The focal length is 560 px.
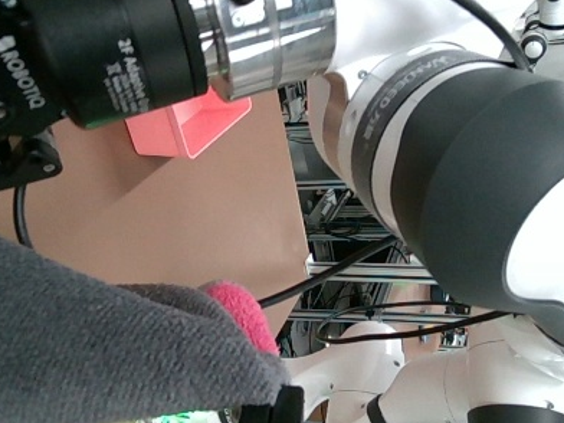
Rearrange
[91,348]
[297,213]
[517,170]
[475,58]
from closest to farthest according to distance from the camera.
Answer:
[91,348] < [517,170] < [475,58] < [297,213]

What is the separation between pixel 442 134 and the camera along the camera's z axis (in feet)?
0.900

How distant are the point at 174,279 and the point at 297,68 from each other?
773 millimetres

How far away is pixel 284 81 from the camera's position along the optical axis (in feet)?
1.040

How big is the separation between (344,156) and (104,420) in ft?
0.688

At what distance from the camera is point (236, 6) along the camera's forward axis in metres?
0.276

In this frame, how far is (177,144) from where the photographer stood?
894mm

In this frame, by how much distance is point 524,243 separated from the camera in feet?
0.891

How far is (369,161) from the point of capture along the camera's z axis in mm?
317

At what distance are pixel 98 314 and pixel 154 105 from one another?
0.137 m

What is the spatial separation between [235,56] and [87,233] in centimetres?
60.2

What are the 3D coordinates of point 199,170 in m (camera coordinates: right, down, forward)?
(-0.163, -0.081, 1.112)

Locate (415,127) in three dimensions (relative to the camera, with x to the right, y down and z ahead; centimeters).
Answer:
(7.0, -4.4, 29.0)

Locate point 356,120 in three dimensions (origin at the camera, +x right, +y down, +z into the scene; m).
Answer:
(0.043, -0.053, 0.324)

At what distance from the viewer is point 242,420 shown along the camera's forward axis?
14.0 cm

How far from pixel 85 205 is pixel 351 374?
0.491 metres

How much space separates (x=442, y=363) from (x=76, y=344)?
59.2cm

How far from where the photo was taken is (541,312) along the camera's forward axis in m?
0.324

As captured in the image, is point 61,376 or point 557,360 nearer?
point 61,376

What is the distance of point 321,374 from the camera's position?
0.928 meters

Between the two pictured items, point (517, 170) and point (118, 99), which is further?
point (118, 99)

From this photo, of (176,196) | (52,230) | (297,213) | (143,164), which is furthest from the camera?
(297,213)

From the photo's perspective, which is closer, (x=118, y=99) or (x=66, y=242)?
(x=118, y=99)
